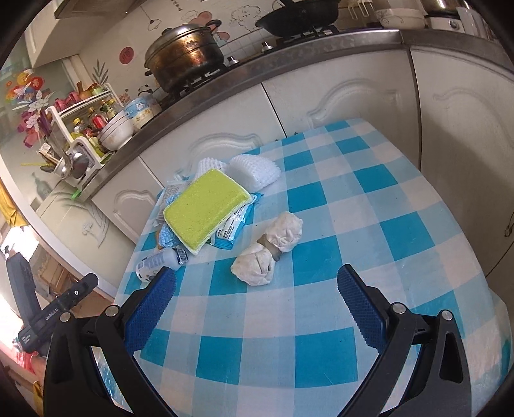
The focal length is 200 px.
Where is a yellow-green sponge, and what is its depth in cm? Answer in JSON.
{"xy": [206, 204], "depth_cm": 29.6}
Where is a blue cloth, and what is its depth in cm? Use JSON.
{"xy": [281, 348], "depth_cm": 15.8}
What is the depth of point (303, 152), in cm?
38.6
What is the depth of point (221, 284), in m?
0.243
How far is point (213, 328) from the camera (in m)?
0.199
